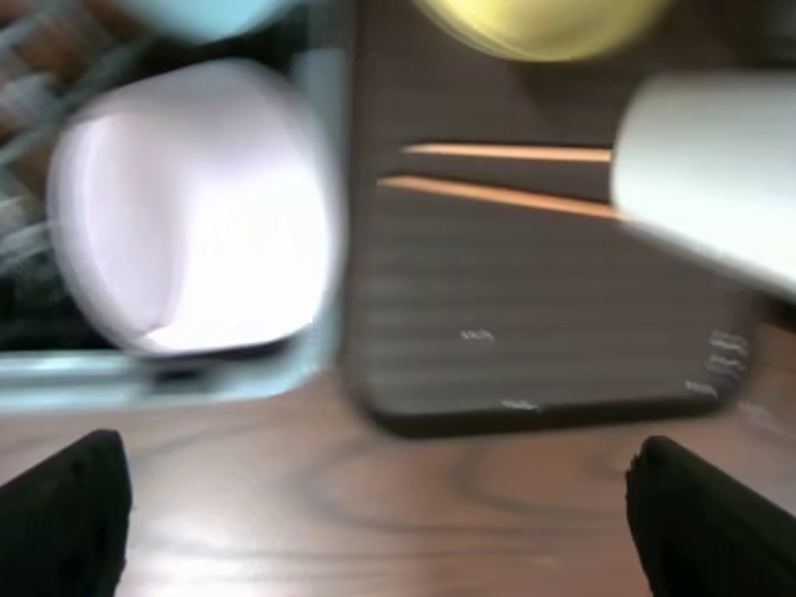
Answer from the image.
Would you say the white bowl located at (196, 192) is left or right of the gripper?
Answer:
Hmm, left.
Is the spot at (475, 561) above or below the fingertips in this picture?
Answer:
In the picture, the spot at (475, 561) is below the fingertips.
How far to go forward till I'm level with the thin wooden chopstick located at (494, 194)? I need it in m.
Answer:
That'd be 0.288m.
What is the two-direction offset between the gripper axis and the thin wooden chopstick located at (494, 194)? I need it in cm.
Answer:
Go 6.7cm to the right and 7.8cm down.
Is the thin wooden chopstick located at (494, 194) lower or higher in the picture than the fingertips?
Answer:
The thin wooden chopstick located at (494, 194) is higher in the picture.
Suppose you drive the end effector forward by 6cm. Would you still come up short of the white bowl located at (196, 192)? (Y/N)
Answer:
Y.
